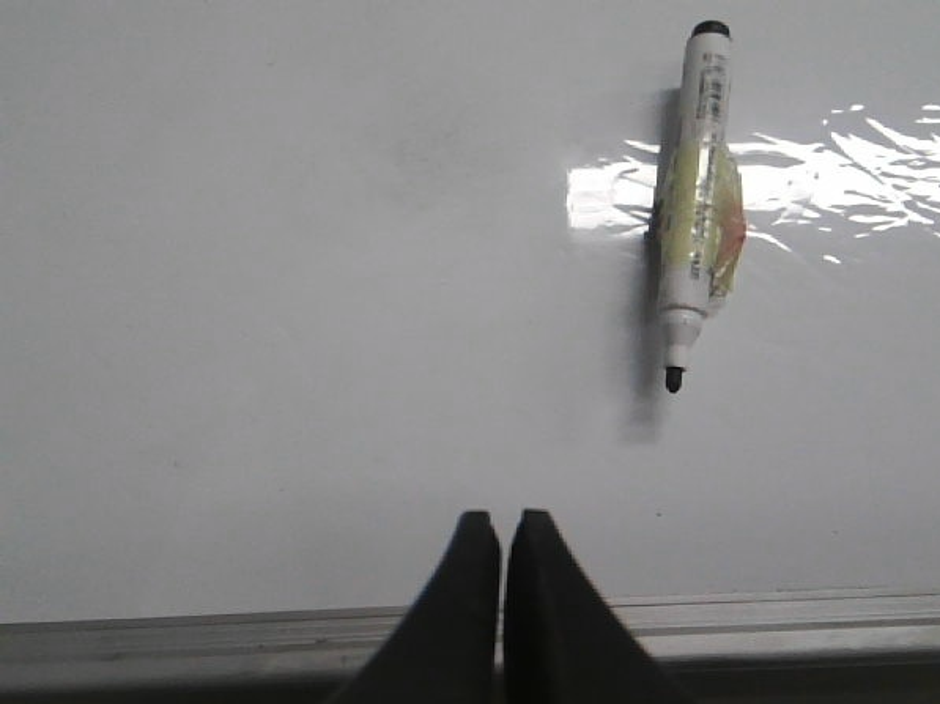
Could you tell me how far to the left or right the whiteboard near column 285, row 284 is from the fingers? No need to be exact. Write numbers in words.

Seven centimetres left.

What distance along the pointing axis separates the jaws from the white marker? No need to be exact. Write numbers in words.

Fifteen centimetres.

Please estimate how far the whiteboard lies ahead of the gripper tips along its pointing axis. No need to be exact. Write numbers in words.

Sixteen centimetres.

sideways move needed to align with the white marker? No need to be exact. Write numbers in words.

Six centimetres right.

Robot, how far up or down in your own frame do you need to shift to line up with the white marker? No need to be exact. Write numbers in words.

Three centimetres up.

